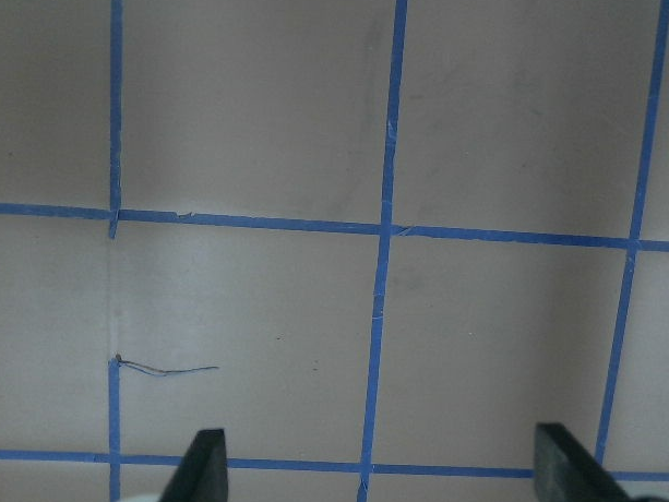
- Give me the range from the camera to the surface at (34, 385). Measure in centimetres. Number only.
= 48.5
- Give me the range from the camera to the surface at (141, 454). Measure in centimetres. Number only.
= 49.9
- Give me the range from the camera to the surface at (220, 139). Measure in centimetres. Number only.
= 45.5
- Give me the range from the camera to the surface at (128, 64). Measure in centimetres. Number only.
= 44.3
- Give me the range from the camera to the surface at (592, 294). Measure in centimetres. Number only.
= 48.9
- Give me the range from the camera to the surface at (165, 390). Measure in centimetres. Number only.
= 49.0
